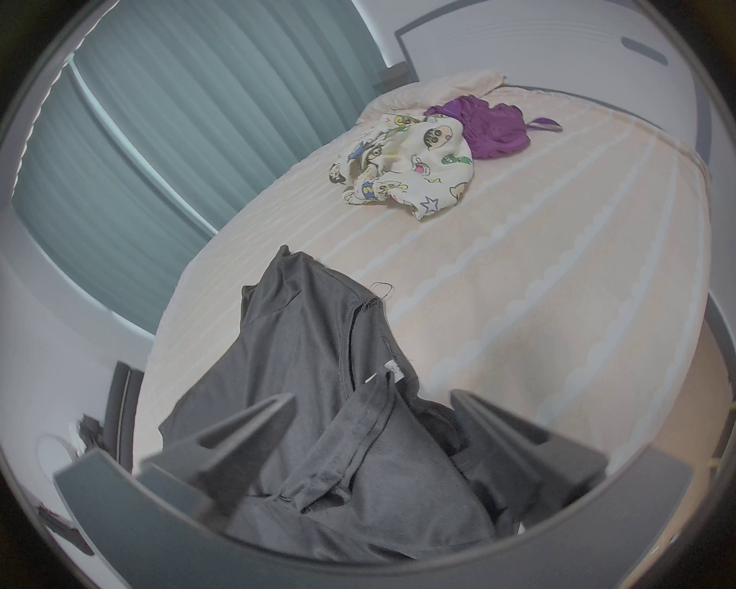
Tell me the distance from the viewpoint to pixel [466, 381].
=> roughly 13.8 cm
Estimate depth: pixel [412, 235].
=> roughly 24.8 cm
does the camera sit more than 60 cm from pixel [263, 342]
Write 1 for yes and 0 for no.
=> 0
